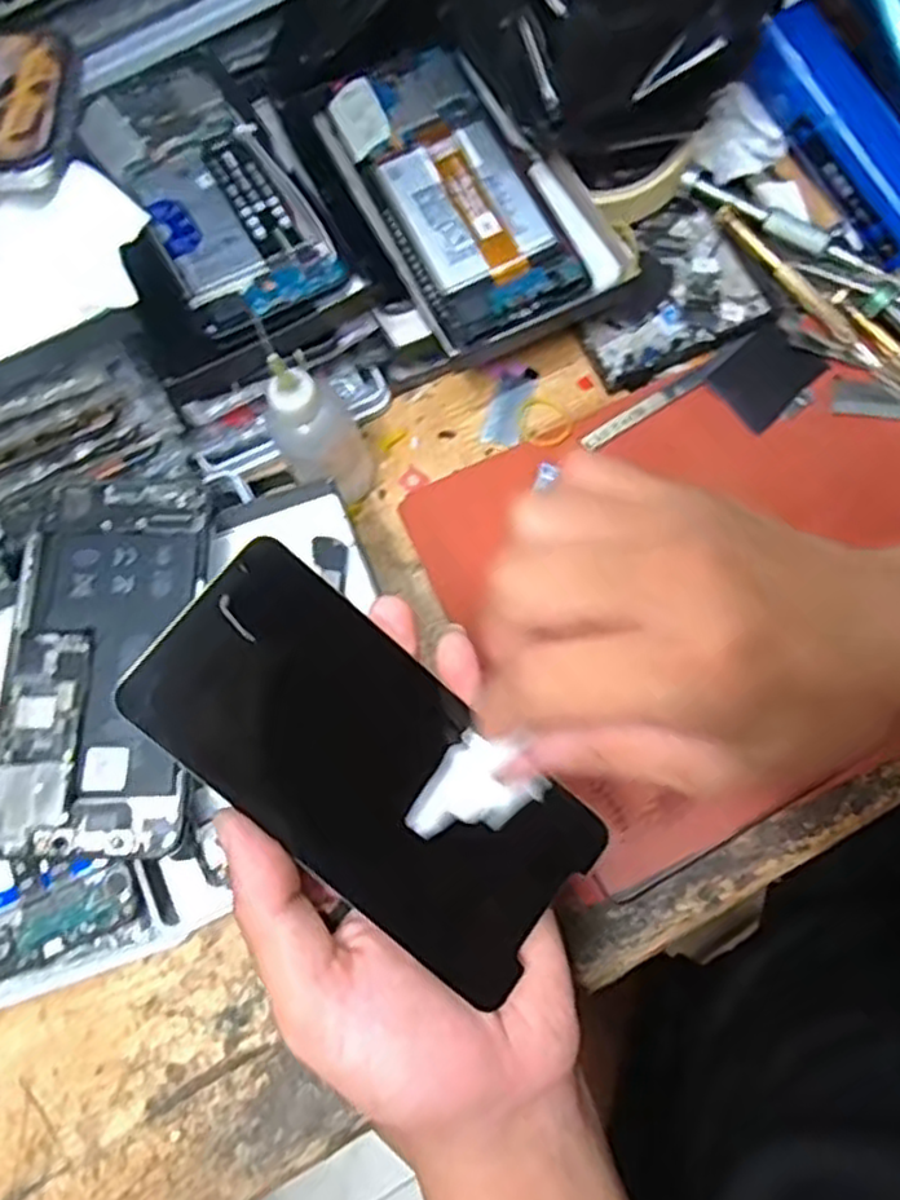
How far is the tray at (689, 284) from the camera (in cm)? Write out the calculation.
Edges: (585, 349), (733, 251)
Actual size ~ 9.2 cm
Apparent size = sqrt((733 - 585)**2 + (349 - 251)**2) = 178 px
Focal length ~ 850 px
Distance from the camera = focal length * actual size / apparent size = 850 * 9.2 / 178 = 43.9 cm
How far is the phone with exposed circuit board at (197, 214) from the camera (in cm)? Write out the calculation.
Edges: (140, 74), (297, 318)
Actual size ~ 13.8 cm
Apparent size = sqrt((297 - 140)**2 + (318 - 74)**2) = 290 px
Distance from the camera = focal length * actual size / apparent size = 850 * 13.8 / 290 = 40.4 cm
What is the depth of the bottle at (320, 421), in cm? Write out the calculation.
Edges: (268, 356), (357, 503)
Actual size ~ 7.6 cm
Apparent size = sqrt((357 - 268)**2 + (503 - 356)**2) = 172 px
Distance from the camera = focal length * actual size / apparent size = 850 * 7.6 / 172 = 37.6 cm
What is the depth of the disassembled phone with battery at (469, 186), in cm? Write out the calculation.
Edges: (377, 70), (523, 326)
Actual size ~ 14.3 cm
Apparent size = sqrt((523 - 377)**2 + (326 - 70)**2) = 295 px
Distance from the camera = focal length * actual size / apparent size = 850 * 14.3 / 295 = 41.2 cm
